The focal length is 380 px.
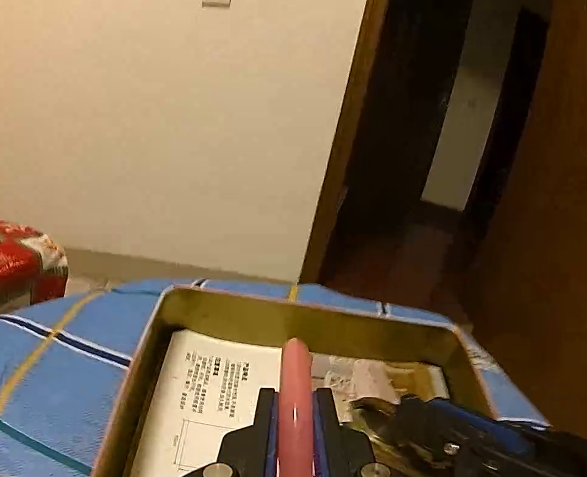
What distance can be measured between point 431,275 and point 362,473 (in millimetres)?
2027

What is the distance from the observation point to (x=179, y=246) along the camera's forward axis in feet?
4.210

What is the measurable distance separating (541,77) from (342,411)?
1.600 metres

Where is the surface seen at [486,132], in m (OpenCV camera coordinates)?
(1.526, -0.910, 2.655)

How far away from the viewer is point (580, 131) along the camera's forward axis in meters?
0.959

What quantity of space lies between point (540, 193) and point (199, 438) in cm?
141.6

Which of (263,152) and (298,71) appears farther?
(263,152)

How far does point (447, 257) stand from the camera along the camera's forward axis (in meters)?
2.305

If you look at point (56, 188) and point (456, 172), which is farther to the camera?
point (456, 172)

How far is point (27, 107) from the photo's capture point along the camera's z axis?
1.015 metres

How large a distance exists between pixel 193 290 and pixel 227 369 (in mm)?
55

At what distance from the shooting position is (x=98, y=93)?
3.405 feet

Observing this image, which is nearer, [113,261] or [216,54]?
[216,54]

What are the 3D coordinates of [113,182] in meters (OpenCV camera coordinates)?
(-0.605, -0.209, 1.168)

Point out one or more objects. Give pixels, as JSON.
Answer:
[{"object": "pink bangle", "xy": [295, 432]}]

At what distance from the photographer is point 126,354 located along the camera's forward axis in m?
0.218

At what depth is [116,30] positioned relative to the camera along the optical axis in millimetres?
959

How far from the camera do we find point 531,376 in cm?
101.6
